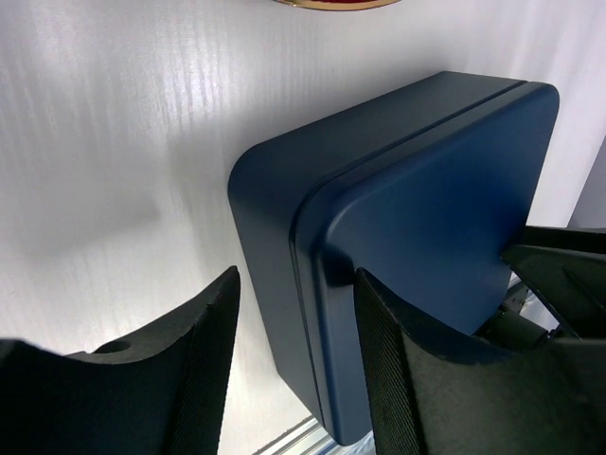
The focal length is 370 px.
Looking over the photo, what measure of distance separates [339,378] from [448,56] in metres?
0.202

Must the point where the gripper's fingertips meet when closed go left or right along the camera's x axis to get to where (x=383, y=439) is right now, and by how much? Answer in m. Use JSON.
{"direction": "right", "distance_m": 0.024}

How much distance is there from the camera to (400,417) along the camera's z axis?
78mm

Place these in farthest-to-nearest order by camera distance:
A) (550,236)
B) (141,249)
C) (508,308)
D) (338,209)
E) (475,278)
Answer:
(508,308), (550,236), (475,278), (141,249), (338,209)

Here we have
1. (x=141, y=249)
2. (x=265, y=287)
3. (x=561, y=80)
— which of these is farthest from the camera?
(x=561, y=80)

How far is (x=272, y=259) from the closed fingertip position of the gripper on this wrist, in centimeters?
1.8

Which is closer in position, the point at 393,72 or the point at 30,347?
the point at 30,347

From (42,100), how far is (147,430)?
0.110m

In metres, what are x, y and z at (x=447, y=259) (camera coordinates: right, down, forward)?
(0.077, 0.016, 0.200)

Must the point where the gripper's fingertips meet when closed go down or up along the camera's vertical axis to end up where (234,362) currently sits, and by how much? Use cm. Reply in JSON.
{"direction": "down", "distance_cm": 6.3}

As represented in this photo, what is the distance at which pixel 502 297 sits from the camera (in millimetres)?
291

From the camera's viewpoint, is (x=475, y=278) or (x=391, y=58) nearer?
(x=391, y=58)

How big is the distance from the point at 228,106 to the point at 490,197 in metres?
0.146

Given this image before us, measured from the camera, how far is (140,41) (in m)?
0.128

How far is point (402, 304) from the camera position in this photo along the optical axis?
0.103 m

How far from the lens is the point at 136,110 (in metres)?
0.136

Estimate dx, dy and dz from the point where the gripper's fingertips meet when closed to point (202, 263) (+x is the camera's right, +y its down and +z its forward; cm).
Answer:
(-4.6, -0.1, 3.3)

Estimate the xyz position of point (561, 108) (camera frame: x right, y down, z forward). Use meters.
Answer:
(0.259, -0.122, 0.371)

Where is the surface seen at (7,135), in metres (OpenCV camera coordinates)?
(-0.094, -0.030, 0.117)

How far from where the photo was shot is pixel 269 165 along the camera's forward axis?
158mm

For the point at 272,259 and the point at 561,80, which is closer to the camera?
the point at 272,259

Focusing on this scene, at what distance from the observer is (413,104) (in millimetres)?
190

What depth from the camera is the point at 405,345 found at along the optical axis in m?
0.076

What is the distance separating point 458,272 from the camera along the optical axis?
216 millimetres

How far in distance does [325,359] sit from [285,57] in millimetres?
137

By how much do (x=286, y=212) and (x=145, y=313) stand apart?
0.289ft

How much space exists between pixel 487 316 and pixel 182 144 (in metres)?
0.255
